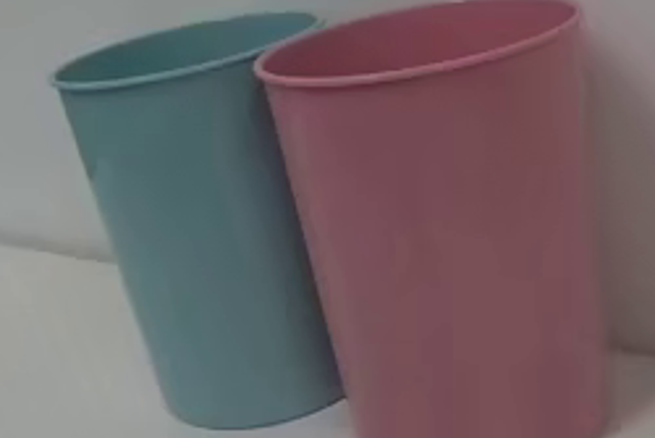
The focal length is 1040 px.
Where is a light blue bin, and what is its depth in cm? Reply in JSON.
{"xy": [182, 156], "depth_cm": 55.3}
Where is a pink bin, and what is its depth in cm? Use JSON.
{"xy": [444, 203], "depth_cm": 46.7}
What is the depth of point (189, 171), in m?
0.557
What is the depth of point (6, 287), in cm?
93.7
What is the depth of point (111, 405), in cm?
69.0
